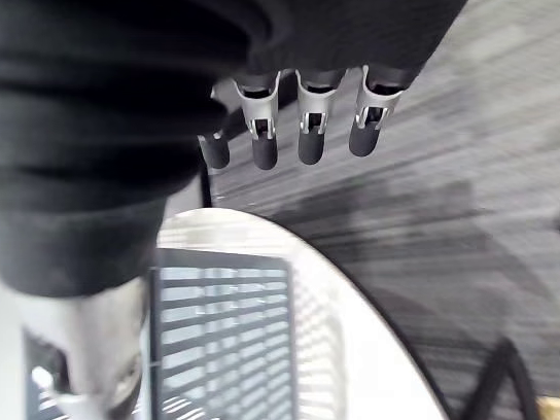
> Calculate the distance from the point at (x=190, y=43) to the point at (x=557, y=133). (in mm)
Roughly 673 millimeters.
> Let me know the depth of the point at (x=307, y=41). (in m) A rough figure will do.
Roughly 0.07 meters from the viewpoint.
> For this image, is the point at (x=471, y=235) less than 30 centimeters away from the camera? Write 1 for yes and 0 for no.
0
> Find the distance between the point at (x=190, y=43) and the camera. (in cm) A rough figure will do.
Maybe 5 centimeters.
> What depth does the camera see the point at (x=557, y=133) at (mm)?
Close to 535 millimeters.
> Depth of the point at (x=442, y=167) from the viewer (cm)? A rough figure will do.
Looks like 62 centimeters.
